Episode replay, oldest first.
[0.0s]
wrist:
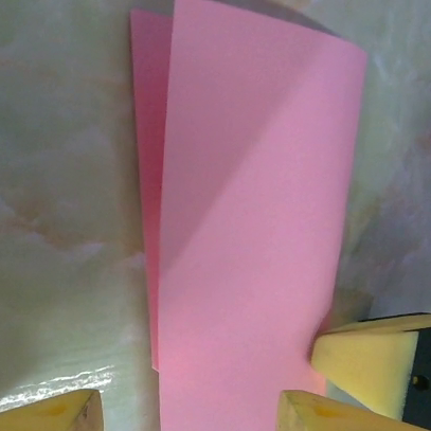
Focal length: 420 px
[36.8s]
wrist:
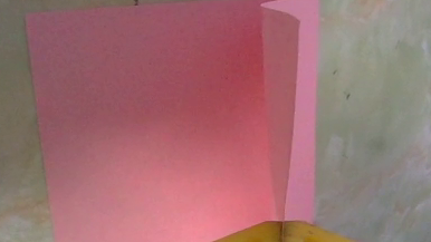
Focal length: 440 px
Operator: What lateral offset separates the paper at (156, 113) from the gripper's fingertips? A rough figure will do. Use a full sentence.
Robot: The side-to-side move that centers the gripper on the paper at (156, 113) is 3 cm left.
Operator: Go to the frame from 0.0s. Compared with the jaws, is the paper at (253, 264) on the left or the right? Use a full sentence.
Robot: The lateral correction needed for the paper at (253, 264) is to the right.
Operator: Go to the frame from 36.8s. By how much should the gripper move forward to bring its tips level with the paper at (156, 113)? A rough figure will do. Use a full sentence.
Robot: Counting only the direction the gripper points, the paper at (156, 113) is ahead of the jaw tips by 3 cm.
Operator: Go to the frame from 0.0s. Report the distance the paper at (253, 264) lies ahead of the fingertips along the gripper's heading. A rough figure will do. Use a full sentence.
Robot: Along the gripper's pointing direction, the paper at (253, 264) lies ahead of the fingertips by 6 cm.
